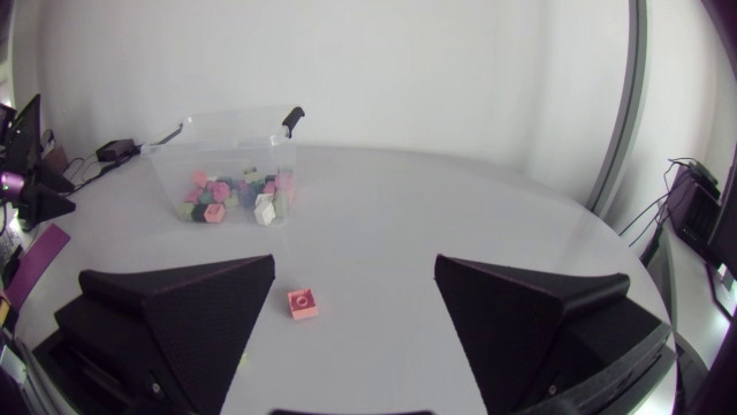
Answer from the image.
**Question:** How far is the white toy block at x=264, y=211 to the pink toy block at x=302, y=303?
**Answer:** 19.5 centimetres

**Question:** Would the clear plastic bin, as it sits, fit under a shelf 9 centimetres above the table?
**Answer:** no

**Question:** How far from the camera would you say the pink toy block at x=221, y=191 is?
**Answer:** 40.5 centimetres

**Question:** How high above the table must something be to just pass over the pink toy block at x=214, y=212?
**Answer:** 3.9 centimetres

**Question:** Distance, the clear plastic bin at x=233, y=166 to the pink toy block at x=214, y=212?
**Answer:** 12.7 centimetres

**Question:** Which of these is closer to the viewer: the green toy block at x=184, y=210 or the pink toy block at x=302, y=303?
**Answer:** the pink toy block

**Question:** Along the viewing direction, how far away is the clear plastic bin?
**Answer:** 36.9 centimetres

